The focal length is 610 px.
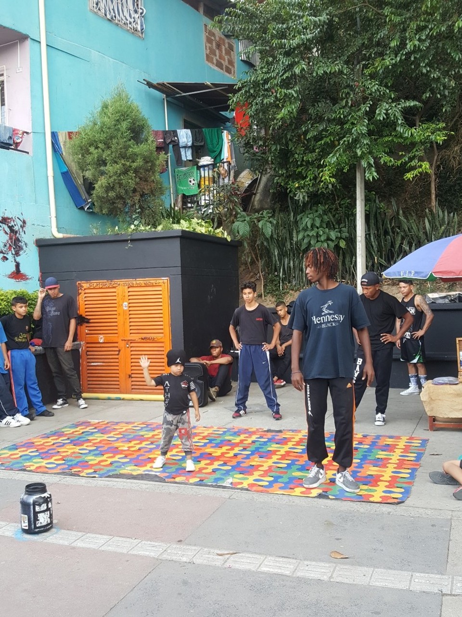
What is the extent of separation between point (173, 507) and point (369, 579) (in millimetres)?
1823

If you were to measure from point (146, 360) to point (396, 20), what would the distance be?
7.58 m

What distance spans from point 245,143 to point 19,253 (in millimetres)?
5536

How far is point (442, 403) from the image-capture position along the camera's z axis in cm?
692

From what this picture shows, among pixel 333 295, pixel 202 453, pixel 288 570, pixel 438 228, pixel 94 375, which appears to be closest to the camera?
pixel 288 570

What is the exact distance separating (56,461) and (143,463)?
0.97 metres

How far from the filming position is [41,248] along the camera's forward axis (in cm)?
1042

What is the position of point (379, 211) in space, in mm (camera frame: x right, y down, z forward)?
(3092, -2025, 12617)

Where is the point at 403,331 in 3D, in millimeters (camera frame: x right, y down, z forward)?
(2057, 275, 7223)

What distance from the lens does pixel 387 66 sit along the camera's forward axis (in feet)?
34.2

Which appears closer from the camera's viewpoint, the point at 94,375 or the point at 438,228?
the point at 94,375

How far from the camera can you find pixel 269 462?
19.6 ft

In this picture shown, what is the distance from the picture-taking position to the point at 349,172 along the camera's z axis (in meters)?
12.7

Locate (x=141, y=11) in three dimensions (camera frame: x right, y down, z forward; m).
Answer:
(-1.98, -6.56, 13.38)

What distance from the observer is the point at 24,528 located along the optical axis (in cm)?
434

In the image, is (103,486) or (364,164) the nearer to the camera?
(103,486)

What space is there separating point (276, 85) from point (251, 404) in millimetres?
5815

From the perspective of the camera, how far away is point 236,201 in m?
13.4

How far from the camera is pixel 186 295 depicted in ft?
31.9

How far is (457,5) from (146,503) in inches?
370

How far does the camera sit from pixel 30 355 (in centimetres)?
875

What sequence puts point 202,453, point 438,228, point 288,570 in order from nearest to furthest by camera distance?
point 288,570 < point 202,453 < point 438,228

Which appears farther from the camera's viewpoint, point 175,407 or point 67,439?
point 67,439
